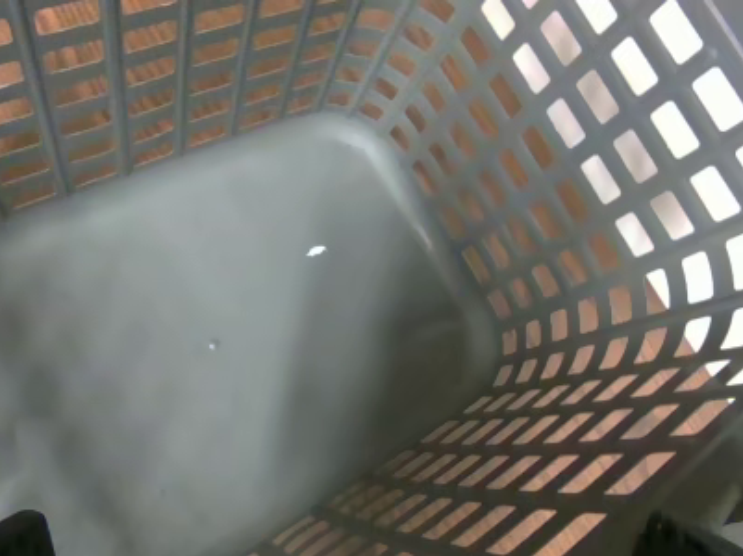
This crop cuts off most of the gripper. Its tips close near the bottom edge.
The grey basket at 354,278: how far in front of the fingers, along the direction the hand points?
Answer: ~0.297 m
Compared with the jaws, is the grey basket at 354,278 on the left or the right?
Answer: right
